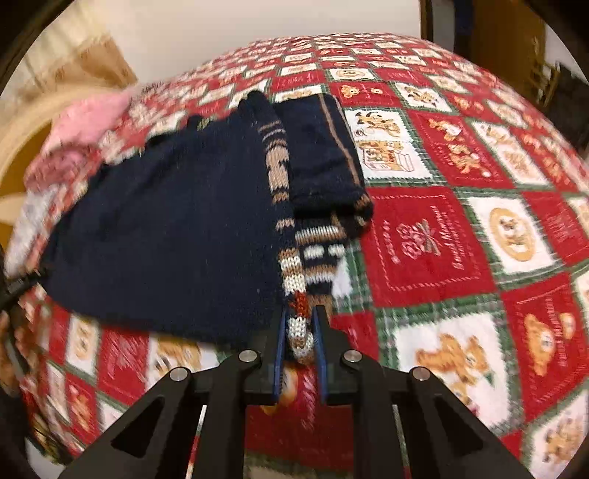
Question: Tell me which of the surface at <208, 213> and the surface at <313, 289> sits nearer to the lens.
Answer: The surface at <313, 289>.

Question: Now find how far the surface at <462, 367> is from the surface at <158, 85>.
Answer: Approx. 158.1 centimetres.

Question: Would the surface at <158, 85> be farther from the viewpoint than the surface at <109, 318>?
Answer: Yes.

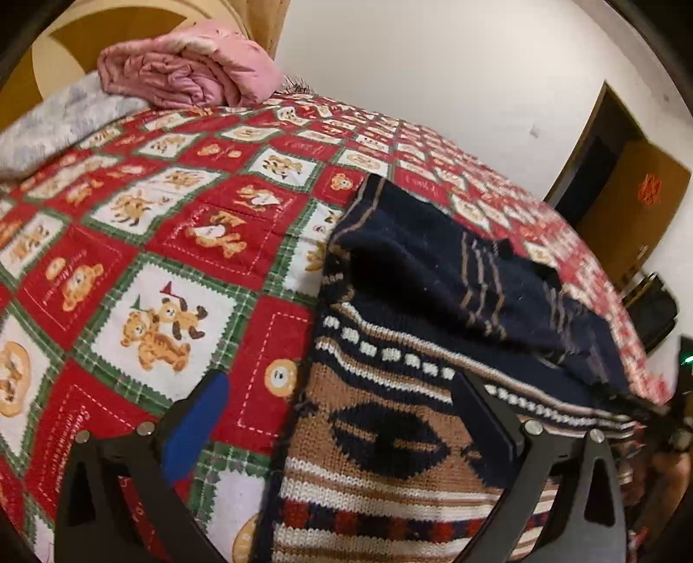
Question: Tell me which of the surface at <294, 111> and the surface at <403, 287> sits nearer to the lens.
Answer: The surface at <403, 287>.

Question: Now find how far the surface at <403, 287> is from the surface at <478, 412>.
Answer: Approx. 9.6 centimetres.

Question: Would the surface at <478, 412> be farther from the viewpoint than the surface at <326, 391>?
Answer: No.

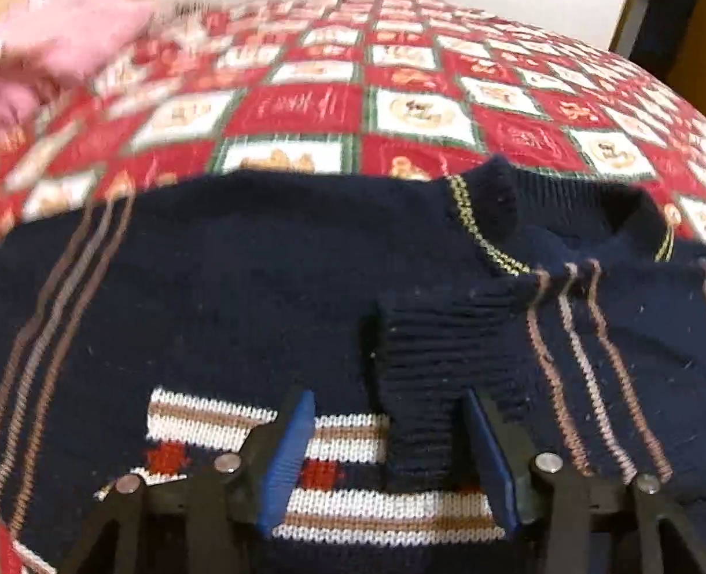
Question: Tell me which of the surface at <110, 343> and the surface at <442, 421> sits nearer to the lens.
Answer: The surface at <442, 421>.

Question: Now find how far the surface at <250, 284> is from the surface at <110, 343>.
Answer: Approx. 6.9 centimetres.

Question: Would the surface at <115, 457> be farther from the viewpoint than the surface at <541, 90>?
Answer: No.

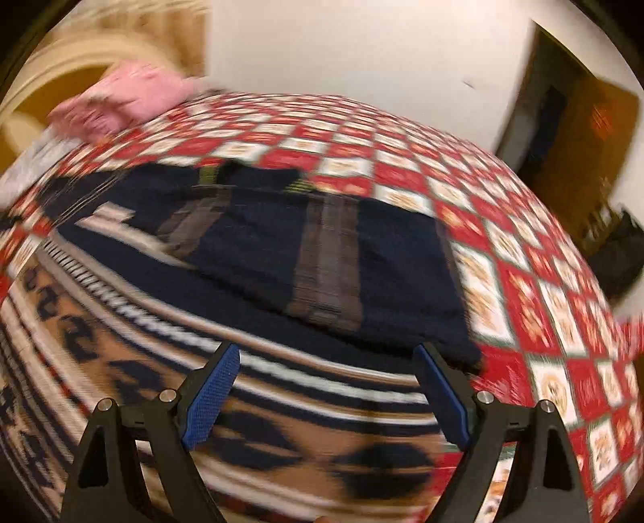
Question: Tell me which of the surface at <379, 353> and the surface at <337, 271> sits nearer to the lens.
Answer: The surface at <379, 353>.

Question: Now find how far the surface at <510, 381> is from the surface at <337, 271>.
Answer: Approx. 19.3 centimetres.

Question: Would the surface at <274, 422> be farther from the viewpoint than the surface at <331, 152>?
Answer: No.

